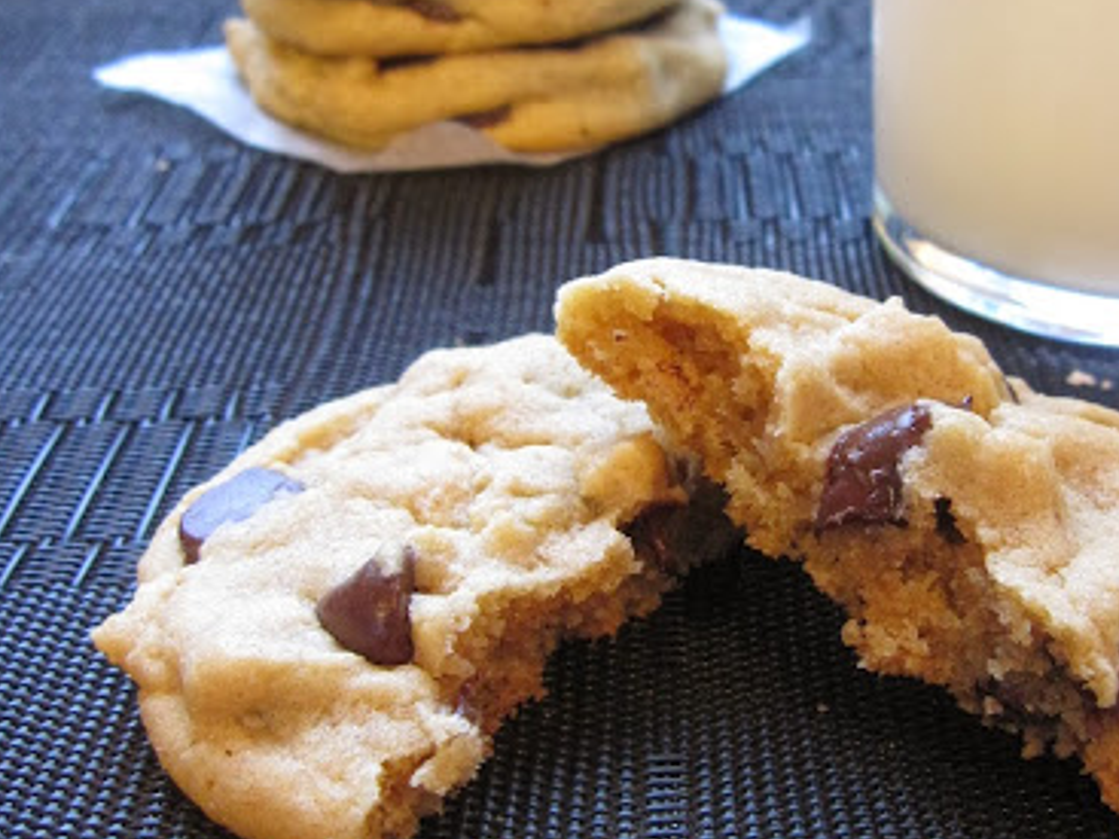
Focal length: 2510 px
**Question:** Of the chocolate chip cookie at (961,529) and the white paper napkin, which has the smaller depth?
**Answer:** The chocolate chip cookie is closest.

**Question:** How long is the chocolate chip at (230,504) at its longest point?
**Answer:** That's around 0.012 meters.

